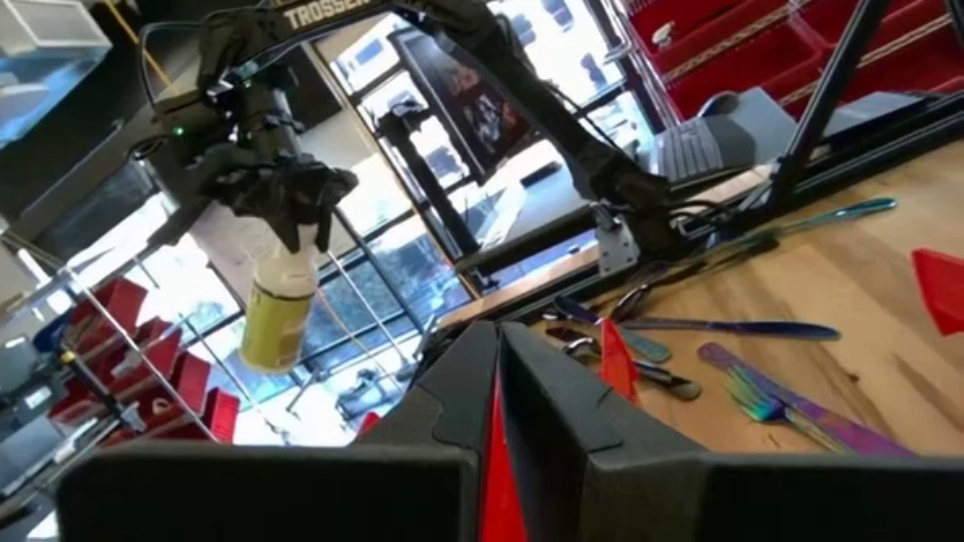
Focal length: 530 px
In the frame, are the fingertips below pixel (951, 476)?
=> No.
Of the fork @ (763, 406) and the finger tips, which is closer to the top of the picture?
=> The finger tips are closer to the top edge than the fork @ (763, 406).
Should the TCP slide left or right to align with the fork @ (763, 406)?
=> My answer: right.
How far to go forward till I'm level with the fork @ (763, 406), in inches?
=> 9.4 inches from the fingertips.
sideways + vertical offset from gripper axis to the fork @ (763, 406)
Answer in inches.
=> Go 9.0 inches to the right and 7.4 inches down.
